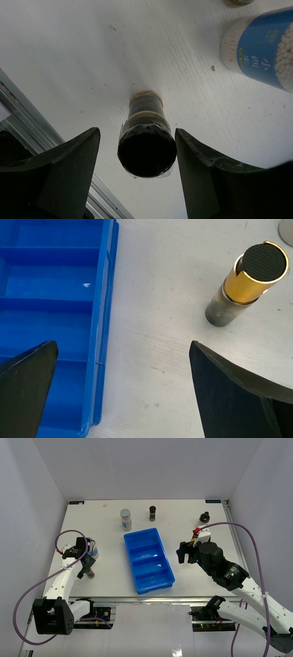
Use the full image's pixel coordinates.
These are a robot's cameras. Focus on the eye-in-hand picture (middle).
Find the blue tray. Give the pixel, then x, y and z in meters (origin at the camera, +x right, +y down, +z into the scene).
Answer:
(101, 291), at (-0.058, -0.049, 0.321)

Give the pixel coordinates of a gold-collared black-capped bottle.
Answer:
(247, 284)

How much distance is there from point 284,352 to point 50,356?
0.35 metres

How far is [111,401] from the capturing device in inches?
14.56

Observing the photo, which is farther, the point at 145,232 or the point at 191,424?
the point at 145,232

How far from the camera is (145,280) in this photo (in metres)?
0.41

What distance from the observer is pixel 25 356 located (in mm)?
114

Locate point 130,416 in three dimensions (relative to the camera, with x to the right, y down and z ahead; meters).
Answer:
(-0.025, 0.127, 0.365)

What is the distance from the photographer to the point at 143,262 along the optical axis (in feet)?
1.37

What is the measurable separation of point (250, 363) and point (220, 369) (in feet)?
0.99

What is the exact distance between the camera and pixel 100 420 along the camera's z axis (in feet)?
1.18

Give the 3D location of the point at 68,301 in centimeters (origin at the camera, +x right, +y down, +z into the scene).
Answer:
(-11.1, -3.9, 35.0)

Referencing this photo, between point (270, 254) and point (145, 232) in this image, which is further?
point (145, 232)

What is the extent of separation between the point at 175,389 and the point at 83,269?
245 millimetres

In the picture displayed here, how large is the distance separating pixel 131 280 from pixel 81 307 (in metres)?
0.10

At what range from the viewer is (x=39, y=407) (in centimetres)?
12.5

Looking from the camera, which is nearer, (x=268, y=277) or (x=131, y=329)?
(x=268, y=277)

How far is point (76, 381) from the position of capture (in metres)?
0.37

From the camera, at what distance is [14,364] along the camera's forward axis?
10.1 centimetres
